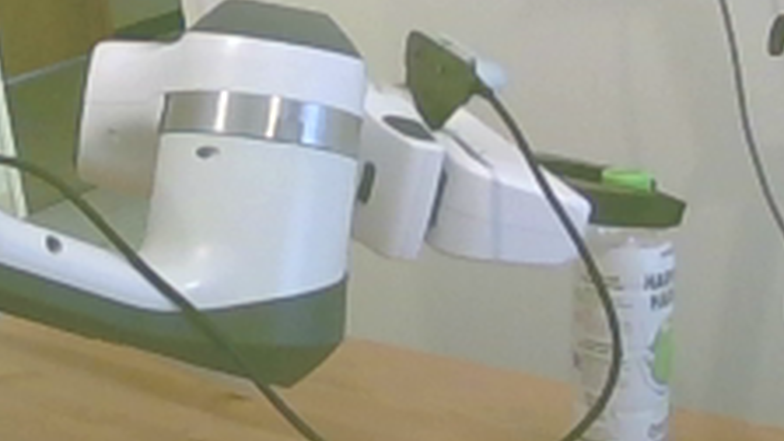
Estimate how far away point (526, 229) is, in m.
0.693
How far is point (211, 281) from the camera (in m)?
0.609
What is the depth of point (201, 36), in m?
0.639
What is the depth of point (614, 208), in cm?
78.1
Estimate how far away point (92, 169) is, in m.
0.712
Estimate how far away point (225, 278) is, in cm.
61.0
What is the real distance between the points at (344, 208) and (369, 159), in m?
0.078
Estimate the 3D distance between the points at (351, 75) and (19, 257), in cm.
18.0
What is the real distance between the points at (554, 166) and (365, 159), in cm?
14.7
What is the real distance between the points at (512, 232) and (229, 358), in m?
0.169
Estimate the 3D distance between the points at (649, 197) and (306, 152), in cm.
25.8
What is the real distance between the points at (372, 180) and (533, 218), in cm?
8.4
